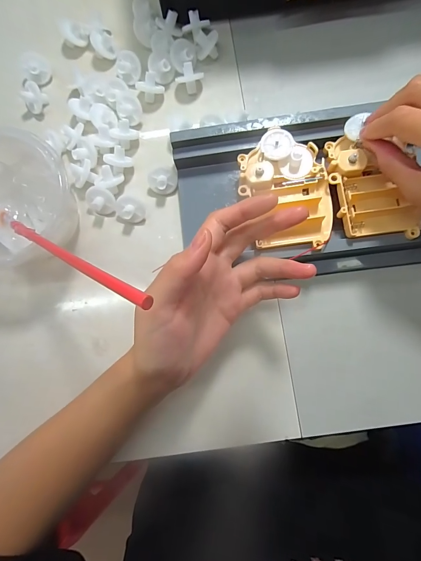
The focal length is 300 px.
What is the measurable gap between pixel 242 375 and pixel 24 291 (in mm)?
224

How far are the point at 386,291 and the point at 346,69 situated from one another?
222 mm

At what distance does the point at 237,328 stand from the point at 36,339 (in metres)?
0.193

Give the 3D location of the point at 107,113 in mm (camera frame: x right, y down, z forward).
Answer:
(-101, -163, 298)

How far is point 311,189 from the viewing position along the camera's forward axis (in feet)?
0.850

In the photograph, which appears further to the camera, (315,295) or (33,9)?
(33,9)

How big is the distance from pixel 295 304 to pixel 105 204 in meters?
0.203

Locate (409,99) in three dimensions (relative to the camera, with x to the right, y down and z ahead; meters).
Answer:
(0.128, -0.117, 0.196)

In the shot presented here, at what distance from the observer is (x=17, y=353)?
0.290 meters

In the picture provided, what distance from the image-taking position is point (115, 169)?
29.7 centimetres

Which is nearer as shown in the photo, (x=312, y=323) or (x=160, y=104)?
(x=312, y=323)

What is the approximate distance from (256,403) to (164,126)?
0.934 feet

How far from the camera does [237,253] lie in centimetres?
22.3

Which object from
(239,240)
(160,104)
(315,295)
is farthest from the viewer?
(160,104)

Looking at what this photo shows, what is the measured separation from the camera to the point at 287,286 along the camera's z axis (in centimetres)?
21.5

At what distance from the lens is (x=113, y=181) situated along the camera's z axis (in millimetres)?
289

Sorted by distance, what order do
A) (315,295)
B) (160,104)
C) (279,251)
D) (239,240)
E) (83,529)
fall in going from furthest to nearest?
(83,529), (160,104), (315,295), (279,251), (239,240)

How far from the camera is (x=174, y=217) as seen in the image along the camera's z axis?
11.72 inches

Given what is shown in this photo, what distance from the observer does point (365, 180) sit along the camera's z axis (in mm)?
258

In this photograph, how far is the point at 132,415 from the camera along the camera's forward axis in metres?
0.217

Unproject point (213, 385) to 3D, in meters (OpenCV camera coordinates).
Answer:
(0.002, 0.095, 0.275)

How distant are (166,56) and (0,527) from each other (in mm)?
417

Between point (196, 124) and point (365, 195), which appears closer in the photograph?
point (365, 195)
